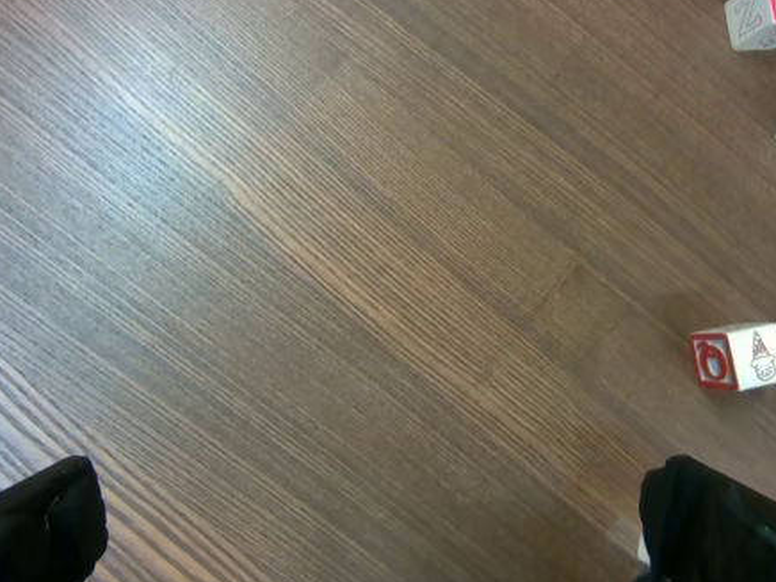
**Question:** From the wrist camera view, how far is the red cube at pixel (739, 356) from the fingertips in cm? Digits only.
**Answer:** 26.0

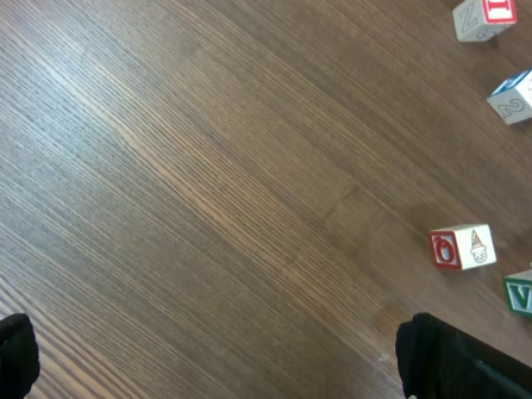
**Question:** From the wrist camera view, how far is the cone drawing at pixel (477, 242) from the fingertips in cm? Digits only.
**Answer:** 27.1

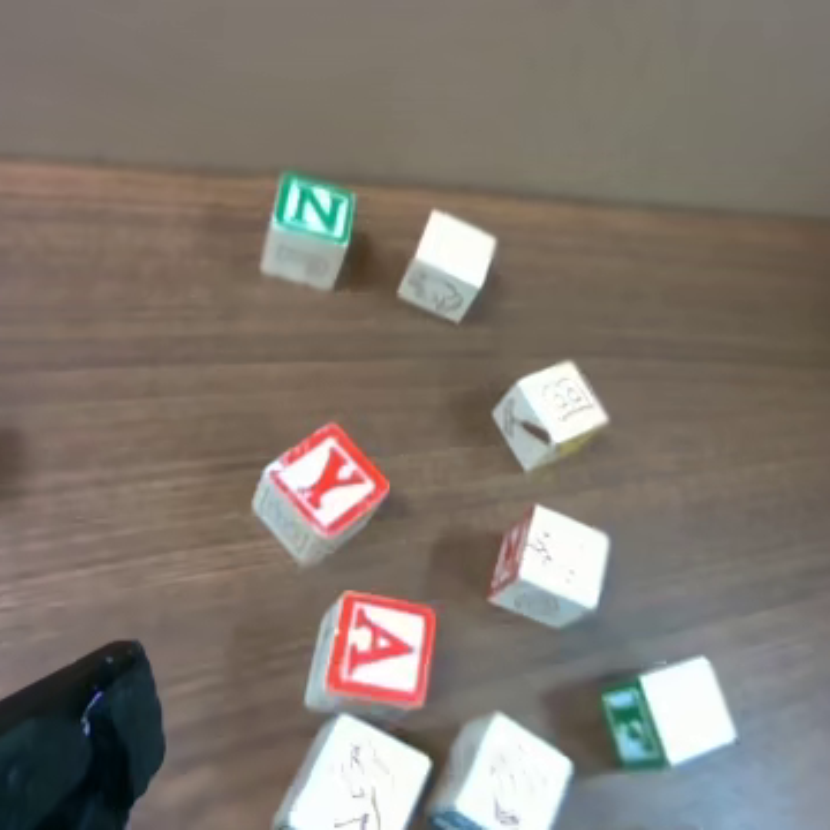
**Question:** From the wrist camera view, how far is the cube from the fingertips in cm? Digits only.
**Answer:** 13.6

